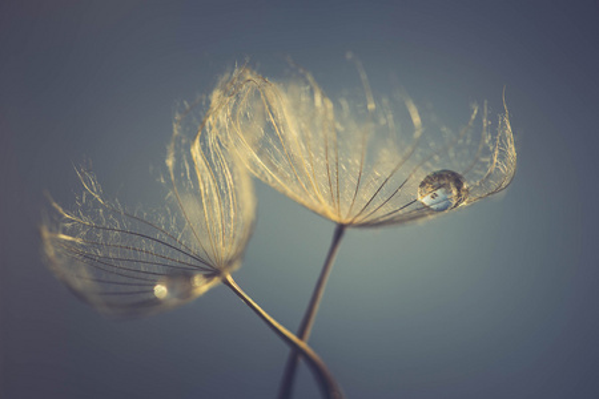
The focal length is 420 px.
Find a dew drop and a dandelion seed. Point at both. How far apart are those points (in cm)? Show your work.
Dew drop: pixel (180, 286), depth: about 2.5 cm
Dandelion seed: pixel (361, 149), depth: about 2.7 cm
Offset in the image plane: about 1.4 cm
Depth offset = 2.7 - 2.5 = 0.2 cm
Distance = sqrt(offset in the image plane^2 + depth offset^2) = sqrt(1.4^2 + 0.2^2) = 1.4 cm
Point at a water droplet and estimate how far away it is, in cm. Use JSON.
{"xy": [442, 190], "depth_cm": 2.4}
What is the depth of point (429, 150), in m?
0.03
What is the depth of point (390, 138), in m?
0.03
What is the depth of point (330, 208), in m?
0.03
